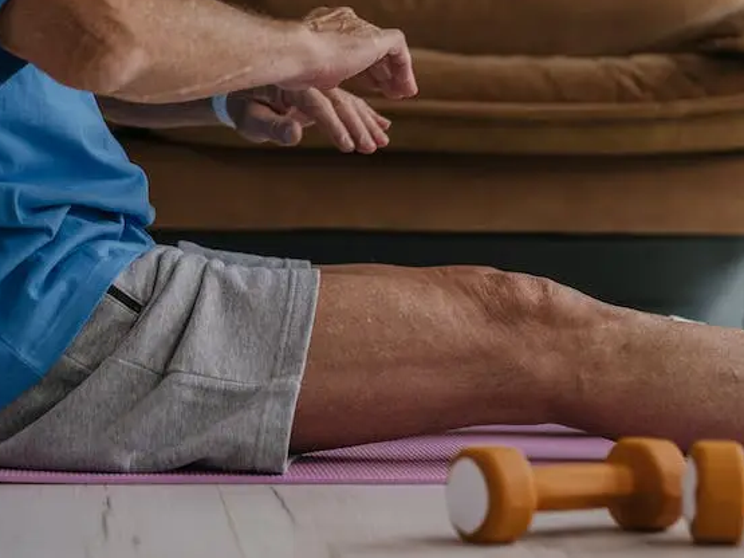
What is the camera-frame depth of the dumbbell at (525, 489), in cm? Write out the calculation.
Opposite edges: (446, 497), (683, 485)
Actual size parallel to the image plane ≈ 17.4 cm
Size in pixels = √((683 − 446)² + (497 − 485)²) = 237 px
Focal length ≈ 4050 px
Depth = focal length × actual size / size in pixels = 4050 × 17.4 / 237 = 297.3 cm
